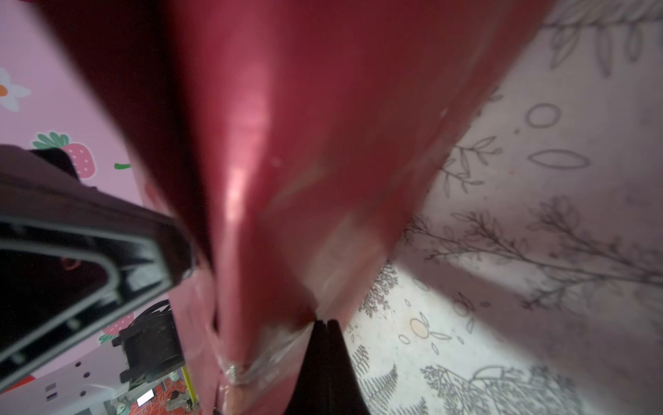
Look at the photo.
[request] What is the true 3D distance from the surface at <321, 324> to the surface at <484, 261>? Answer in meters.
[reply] 0.062 metres
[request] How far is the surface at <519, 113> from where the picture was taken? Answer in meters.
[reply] 0.064 metres
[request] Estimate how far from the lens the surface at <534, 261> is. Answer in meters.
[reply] 0.070 metres
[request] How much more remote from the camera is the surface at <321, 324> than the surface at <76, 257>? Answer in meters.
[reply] 0.035 metres
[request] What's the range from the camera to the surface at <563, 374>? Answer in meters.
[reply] 0.071 metres
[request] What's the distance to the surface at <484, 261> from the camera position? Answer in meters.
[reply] 0.080 metres
